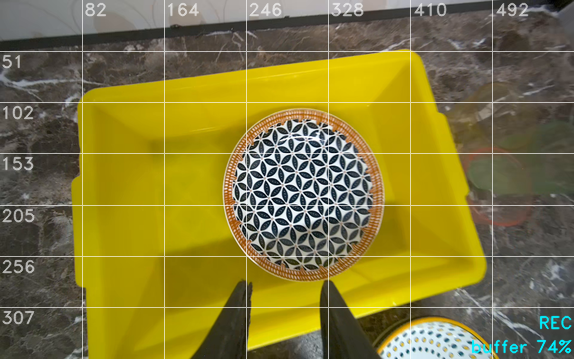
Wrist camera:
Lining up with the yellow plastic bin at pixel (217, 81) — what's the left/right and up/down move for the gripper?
66 millimeters to the left, then 80 millimeters up

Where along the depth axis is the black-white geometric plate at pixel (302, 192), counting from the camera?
276 millimeters

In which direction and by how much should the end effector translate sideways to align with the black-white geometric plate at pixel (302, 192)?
28 millimeters to the right

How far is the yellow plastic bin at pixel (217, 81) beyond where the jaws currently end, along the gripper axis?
166 millimeters

